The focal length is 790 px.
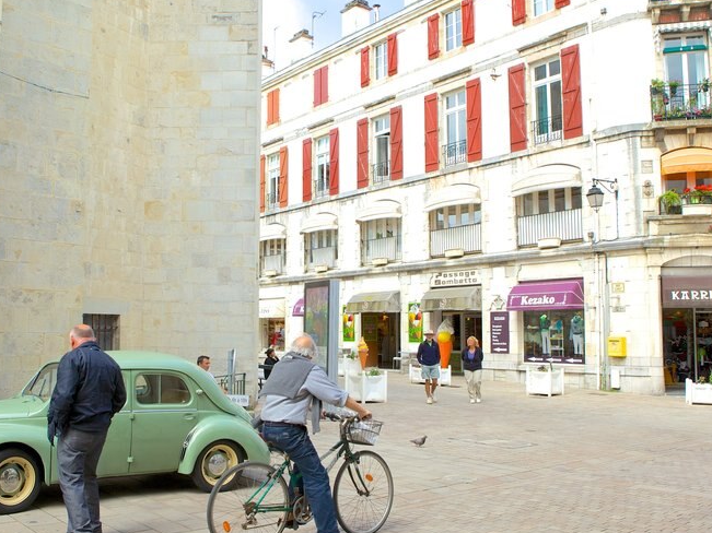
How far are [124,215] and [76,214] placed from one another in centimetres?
214

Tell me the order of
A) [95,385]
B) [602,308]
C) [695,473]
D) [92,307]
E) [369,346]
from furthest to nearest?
[369,346] → [602,308] → [92,307] → [695,473] → [95,385]

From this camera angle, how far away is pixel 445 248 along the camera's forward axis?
93.4 ft

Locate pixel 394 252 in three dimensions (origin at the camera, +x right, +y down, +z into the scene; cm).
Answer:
(148, -54, 3083)

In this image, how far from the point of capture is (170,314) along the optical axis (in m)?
14.4

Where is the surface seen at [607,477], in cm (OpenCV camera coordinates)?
(298, 251, 956)

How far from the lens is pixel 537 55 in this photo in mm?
25351

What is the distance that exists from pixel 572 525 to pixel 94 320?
8.94 meters

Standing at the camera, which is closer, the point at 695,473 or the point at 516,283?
the point at 695,473

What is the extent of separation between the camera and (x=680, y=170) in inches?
874

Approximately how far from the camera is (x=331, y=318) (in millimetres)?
10278

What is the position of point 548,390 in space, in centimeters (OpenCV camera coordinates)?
(517, 334, 2154)

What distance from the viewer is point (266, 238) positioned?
124 ft

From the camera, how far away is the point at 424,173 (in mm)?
29194

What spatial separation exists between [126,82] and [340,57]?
20.8 m

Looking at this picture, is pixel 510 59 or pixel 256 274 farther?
pixel 510 59

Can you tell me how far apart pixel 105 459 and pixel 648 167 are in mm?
18885

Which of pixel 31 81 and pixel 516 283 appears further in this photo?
pixel 516 283

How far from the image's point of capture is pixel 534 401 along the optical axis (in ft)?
66.1

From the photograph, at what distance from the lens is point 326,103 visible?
3421cm

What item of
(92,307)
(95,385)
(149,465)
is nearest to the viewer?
(95,385)

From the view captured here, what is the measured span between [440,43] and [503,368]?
1195cm

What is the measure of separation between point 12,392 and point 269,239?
2725 cm
